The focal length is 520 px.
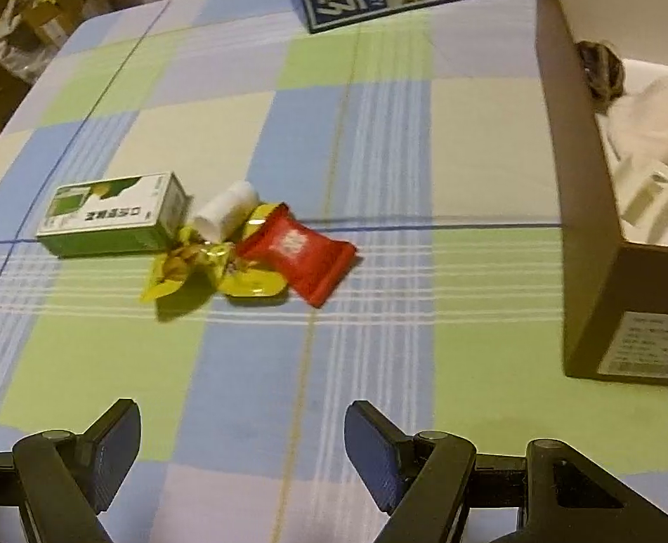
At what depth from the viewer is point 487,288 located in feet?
1.067

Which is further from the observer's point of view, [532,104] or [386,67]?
[386,67]

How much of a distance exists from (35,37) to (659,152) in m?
1.288

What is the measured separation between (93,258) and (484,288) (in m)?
0.296

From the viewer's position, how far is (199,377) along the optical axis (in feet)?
1.034

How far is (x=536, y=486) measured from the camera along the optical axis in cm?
7.6

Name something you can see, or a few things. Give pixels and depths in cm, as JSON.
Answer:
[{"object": "green box", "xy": [112, 213], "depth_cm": 37.4}, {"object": "yellow wrappers", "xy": [252, 282], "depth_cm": 34.4}, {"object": "small white bottle", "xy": [223, 211], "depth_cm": 36.0}, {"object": "red packet", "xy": [293, 253], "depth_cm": 33.9}]

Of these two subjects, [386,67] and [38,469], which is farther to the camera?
[386,67]

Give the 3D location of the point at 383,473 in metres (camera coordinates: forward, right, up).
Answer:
(0.102, 0.011, -0.041)

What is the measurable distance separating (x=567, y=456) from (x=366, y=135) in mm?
371

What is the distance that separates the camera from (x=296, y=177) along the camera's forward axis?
0.409 meters

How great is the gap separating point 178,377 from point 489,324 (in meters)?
0.195

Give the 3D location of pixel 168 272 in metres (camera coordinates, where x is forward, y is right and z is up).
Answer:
(0.345, -0.111, -0.001)

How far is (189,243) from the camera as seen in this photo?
0.382 m

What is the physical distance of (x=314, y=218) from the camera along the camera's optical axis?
38.0cm

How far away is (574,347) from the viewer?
26.1cm

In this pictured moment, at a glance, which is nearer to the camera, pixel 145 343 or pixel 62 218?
pixel 145 343

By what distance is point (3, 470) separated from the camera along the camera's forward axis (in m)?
0.075
